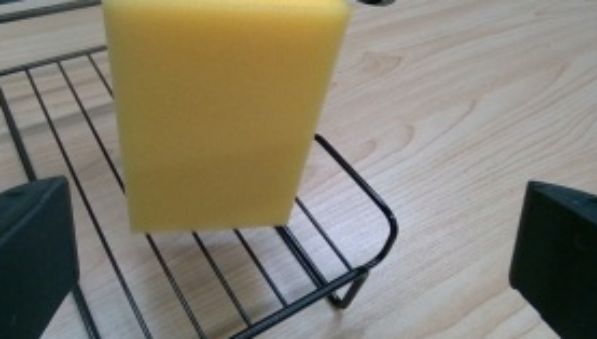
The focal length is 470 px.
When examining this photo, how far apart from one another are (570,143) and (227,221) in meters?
0.265

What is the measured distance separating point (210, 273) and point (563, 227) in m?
0.174

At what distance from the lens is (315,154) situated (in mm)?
292

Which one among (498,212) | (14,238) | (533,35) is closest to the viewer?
(14,238)

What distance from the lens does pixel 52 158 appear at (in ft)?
0.824

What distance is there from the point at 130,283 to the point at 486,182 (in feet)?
0.719

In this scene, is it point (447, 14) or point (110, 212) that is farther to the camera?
point (447, 14)

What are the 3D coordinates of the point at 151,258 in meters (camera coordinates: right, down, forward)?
(-0.073, 0.044, 0.226)

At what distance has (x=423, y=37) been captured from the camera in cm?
40.0

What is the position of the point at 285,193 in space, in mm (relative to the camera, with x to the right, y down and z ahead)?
(-6, 10, 191)

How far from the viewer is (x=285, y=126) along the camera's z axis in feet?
0.538

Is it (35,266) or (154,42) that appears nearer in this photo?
(35,266)

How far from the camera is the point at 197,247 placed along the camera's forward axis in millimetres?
235

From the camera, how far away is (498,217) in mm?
288

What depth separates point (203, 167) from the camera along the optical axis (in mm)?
171

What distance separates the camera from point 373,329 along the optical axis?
0.227 metres

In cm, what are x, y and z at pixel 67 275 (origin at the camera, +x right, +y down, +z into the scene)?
(-4.2, 1.9, 8.1)

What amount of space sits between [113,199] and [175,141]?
104mm

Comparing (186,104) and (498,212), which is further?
(498,212)

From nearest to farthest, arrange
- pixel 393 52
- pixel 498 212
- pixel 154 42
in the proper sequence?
1. pixel 154 42
2. pixel 498 212
3. pixel 393 52

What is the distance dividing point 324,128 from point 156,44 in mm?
187

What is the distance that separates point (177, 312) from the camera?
0.212 metres
